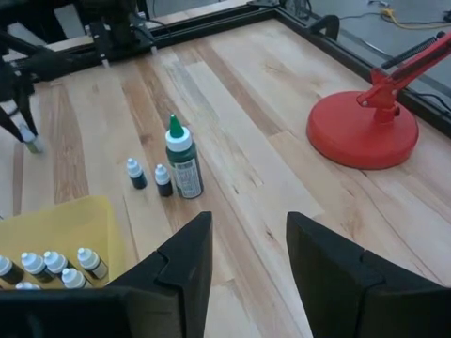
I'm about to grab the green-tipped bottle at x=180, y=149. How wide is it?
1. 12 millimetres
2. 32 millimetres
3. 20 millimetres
2
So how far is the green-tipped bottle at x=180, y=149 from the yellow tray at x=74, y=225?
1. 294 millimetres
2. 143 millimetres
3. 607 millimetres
2
